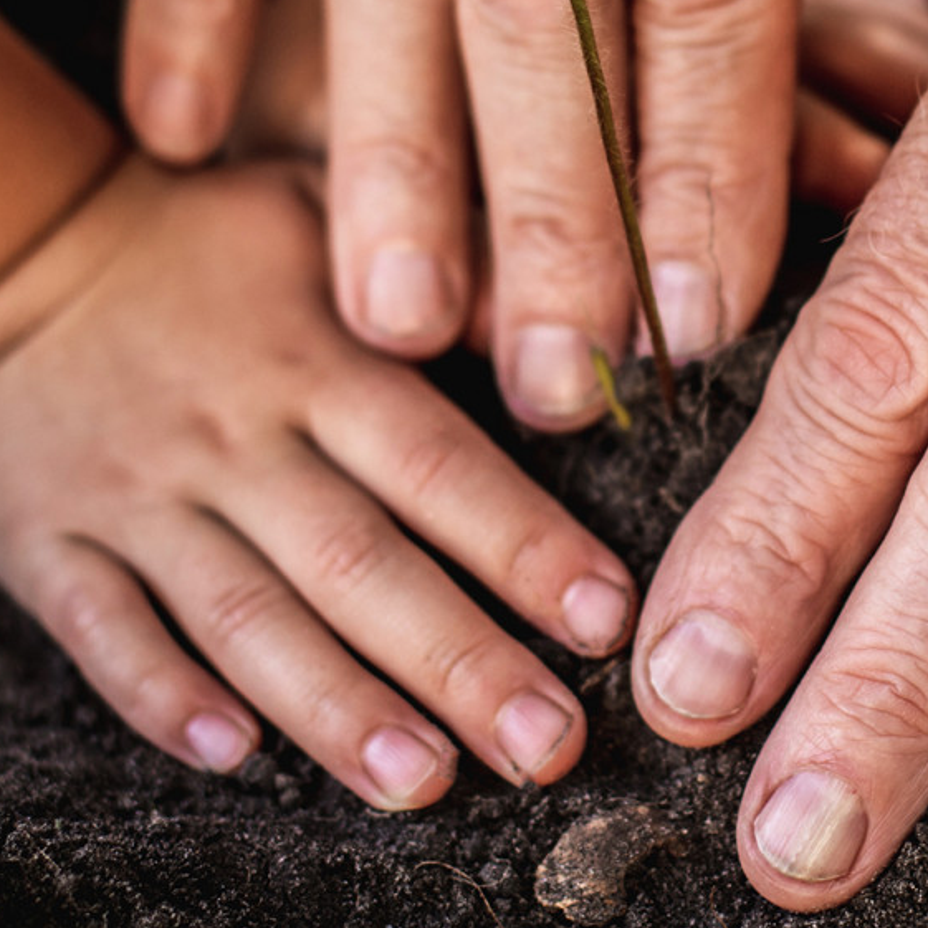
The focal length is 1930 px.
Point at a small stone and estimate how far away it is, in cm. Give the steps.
Position in the image: (599, 861)
Edges: (541, 904), (657, 813)
Size in the image = √((657 − 541)² + (904 − 813)²) = 147 px
Real size ≈ 1.9 cm
Distance from the camera = focal length × real size / size in the image = 1930 × 1.9 / 147 = 24.9 cm
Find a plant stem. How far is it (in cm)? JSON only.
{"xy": [606, 129], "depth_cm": 22.3}
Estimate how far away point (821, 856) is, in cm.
23.6
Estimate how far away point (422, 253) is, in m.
0.309
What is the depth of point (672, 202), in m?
0.287
